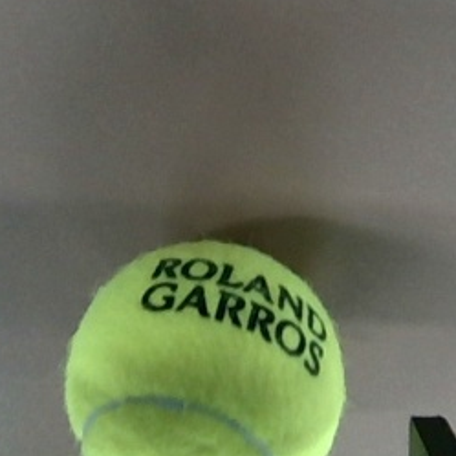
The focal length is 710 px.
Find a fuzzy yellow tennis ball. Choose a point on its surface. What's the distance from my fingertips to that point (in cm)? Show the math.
Where the fingertips would meet: at (200, 431), depth ≈ 16.4 cm
Fuzzy yellow tennis ball: at (204, 376), depth ≈ 14.4 cm
Ahead = object depth - fingertip depth = 14.4 - 16.4 = -2.0 cm
Right of the fingertips ≈ 0.2 cm
Down from the fingertips ≈ -1.9 cm
Total distance = sqrt(ahead^2 + right^2 + down^2) = sqrt((-2.0)^2 + 0.2^2 + (-1.9)^2) = 2.8 cm
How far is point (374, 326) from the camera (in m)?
0.200
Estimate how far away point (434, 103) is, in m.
0.167
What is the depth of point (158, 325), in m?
0.149
